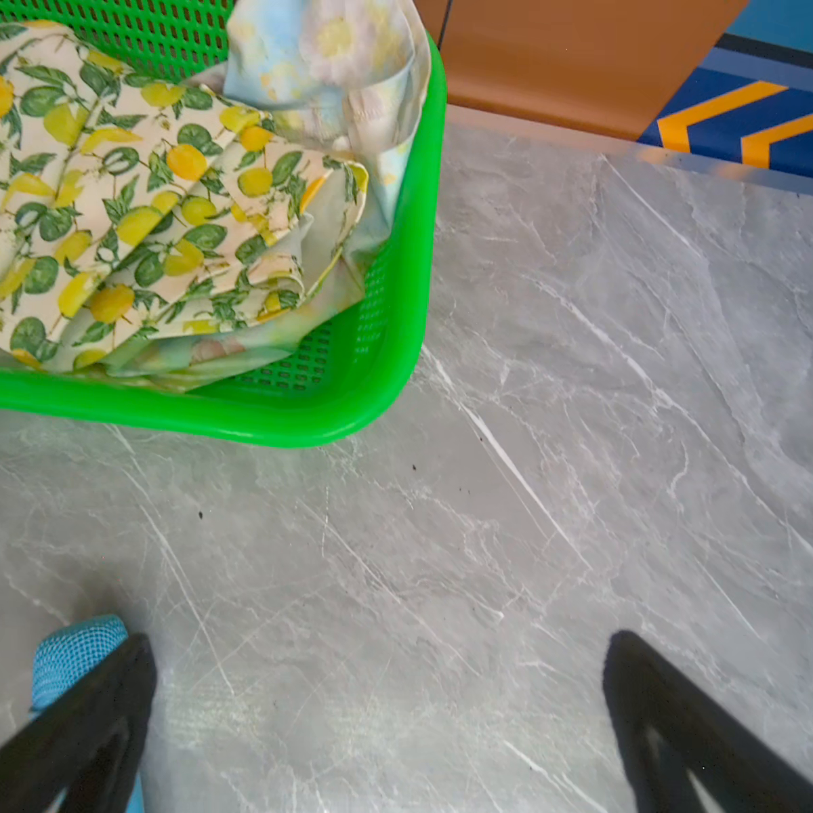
remaining stroke from fingertips to the pastel flowered skirt at <332, 55> - 27.9 centimeters
end effector aim correction toward the green basket at <410, 297> - right by 1.3 centimeters, up by 2.7 centimeters
Image vertical correction to aim the gripper at the lemon skirt at <87, 211> - up
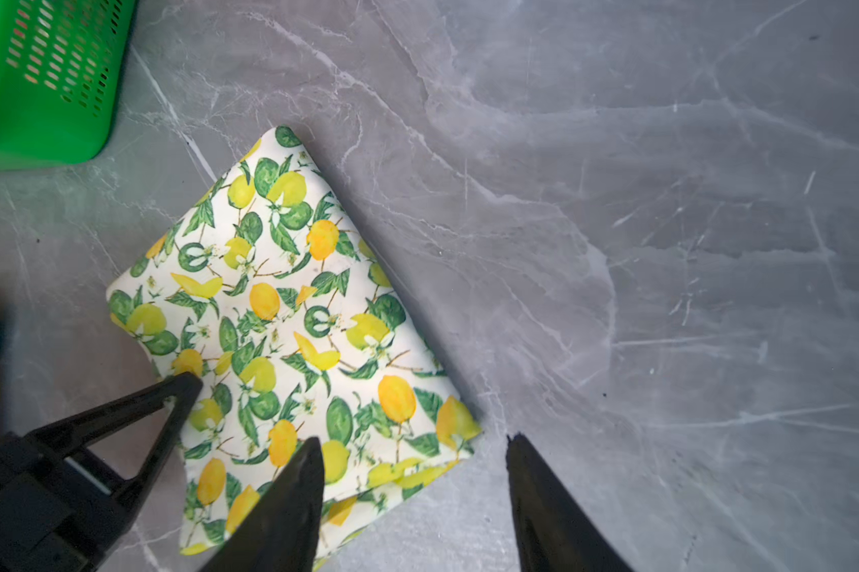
remaining stroke from fingertips to the green perforated basket at <46, 69> - 23.8 centimeters
end effector aim correction toward the green perforated basket at <46, 69> - left by 29.4 centimeters, up by 9.4 centimeters
